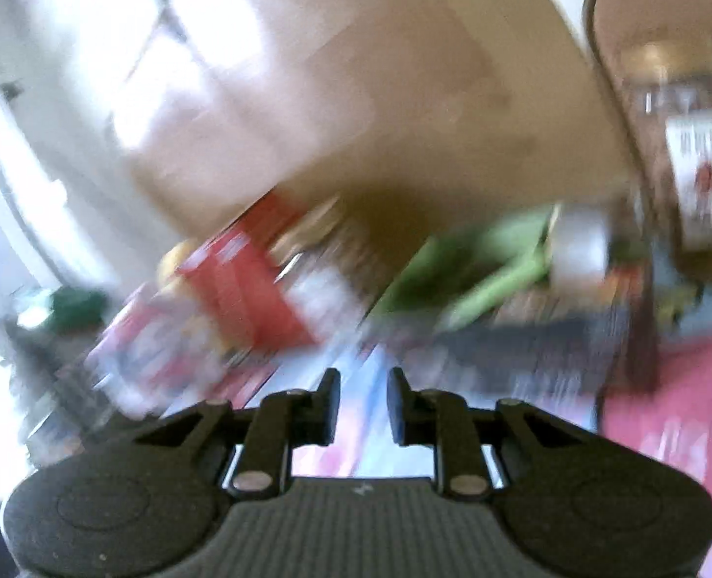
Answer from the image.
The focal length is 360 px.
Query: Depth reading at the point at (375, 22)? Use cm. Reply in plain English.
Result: The depth is 29.1 cm.
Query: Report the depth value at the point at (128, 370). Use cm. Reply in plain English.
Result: Roughly 47.4 cm from the viewpoint.
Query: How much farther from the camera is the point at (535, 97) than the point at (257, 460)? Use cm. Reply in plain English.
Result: 21.5 cm.
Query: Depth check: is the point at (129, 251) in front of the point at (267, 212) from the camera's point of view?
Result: no
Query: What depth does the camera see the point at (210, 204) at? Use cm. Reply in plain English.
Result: The camera is 61.0 cm from the point at (210, 204).
